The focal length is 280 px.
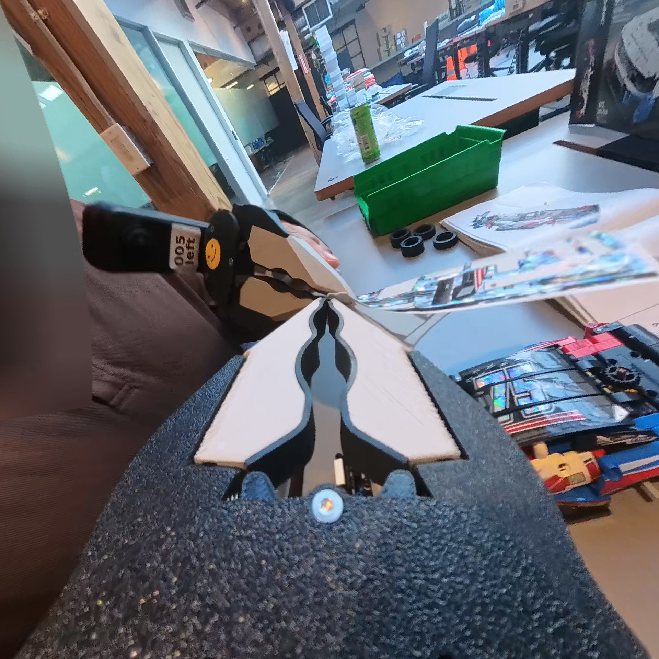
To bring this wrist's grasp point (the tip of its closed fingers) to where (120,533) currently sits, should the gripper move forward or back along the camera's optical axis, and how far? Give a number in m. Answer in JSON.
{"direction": "back", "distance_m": 0.102}

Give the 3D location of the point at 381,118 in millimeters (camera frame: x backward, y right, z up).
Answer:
(-959, 179, 731)

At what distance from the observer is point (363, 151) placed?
33.62 inches

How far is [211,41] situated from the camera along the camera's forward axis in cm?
483.3

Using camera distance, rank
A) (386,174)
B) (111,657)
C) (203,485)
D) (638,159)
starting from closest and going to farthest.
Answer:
(111,657) → (203,485) → (638,159) → (386,174)

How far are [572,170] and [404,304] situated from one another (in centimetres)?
63.0

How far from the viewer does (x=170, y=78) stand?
358.7 centimetres

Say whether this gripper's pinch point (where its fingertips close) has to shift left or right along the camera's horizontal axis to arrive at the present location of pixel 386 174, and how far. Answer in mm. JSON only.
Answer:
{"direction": "right", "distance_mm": 152}

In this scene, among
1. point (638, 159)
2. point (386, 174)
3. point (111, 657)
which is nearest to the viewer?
point (111, 657)

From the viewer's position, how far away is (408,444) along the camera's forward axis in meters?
0.07

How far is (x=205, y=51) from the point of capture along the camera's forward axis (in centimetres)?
464.7

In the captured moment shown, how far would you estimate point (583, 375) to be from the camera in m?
0.21

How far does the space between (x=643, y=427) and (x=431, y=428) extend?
22.2cm

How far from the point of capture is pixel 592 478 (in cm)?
18.9

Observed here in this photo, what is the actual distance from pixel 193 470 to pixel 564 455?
0.24 meters

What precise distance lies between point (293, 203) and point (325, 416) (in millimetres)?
4384

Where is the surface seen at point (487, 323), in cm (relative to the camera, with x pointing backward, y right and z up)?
(-35.8, 20.4, 0.8)

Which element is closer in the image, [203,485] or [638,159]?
[203,485]

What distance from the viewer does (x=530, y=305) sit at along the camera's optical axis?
1.151 feet

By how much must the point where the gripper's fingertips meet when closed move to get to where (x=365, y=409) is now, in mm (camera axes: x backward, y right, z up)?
(77, 10, -36)

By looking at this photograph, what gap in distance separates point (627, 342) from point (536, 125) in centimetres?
85.8

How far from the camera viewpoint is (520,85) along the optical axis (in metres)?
0.85

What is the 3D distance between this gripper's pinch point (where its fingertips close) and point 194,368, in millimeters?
227

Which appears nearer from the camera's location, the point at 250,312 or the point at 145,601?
the point at 145,601

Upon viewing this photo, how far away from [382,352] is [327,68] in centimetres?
472.7

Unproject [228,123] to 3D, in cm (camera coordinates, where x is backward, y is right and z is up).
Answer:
(-457.8, -167.9, 341.3)

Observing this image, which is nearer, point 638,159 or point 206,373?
point 206,373
